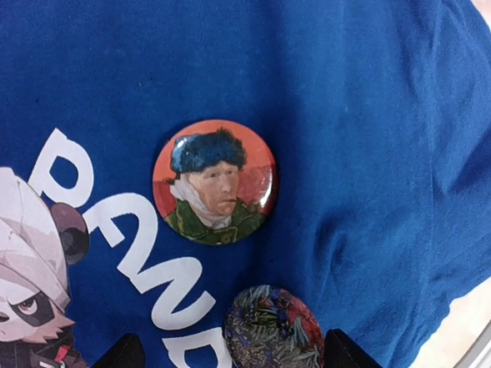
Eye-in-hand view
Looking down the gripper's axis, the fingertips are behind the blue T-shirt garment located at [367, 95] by 4.7 cm.
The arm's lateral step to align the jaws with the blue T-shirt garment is 5.5 cm right.
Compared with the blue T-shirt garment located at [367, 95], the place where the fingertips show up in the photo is lower.
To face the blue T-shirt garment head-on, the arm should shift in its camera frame up.
